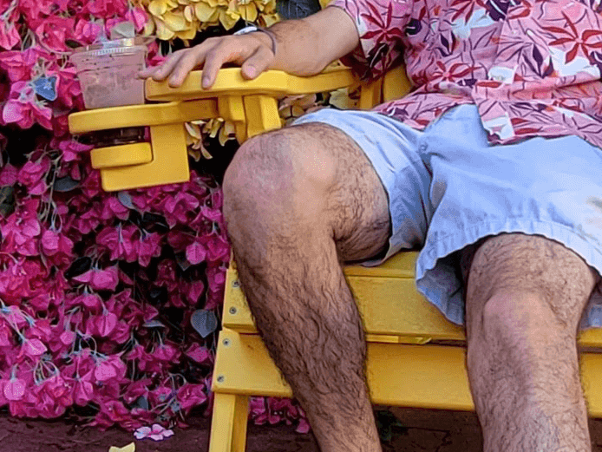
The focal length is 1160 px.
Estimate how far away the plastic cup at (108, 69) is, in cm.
195.0
